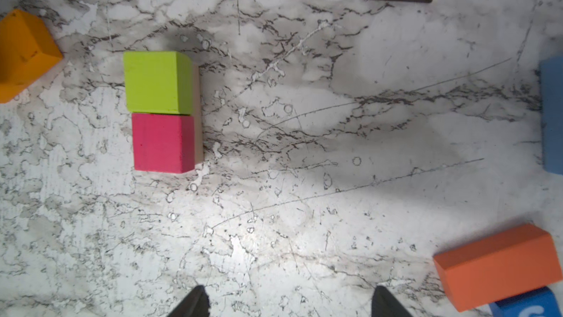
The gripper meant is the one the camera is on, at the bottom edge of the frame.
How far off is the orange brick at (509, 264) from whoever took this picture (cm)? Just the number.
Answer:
13.9
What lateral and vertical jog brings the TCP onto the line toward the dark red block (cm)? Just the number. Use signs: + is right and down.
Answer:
[-6.8, -4.4]
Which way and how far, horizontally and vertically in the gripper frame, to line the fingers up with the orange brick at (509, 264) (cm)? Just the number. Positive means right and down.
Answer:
[+13.0, +2.3]
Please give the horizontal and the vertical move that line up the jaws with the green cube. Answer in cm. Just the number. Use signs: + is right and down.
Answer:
[-6.8, -7.2]
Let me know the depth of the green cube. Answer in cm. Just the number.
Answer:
12.5
